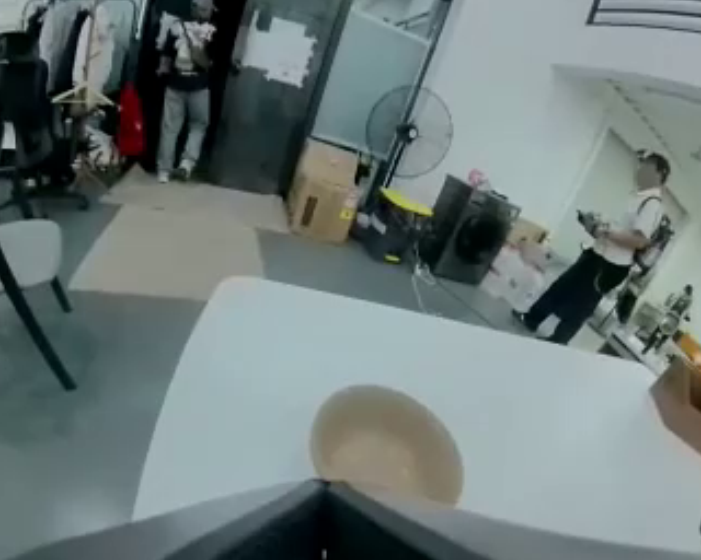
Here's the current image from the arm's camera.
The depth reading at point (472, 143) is 10.7 feet.
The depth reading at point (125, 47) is 7.1 feet.
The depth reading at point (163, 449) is 0.7 feet.
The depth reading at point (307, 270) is 7.4 feet.
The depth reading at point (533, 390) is 1.5 feet.
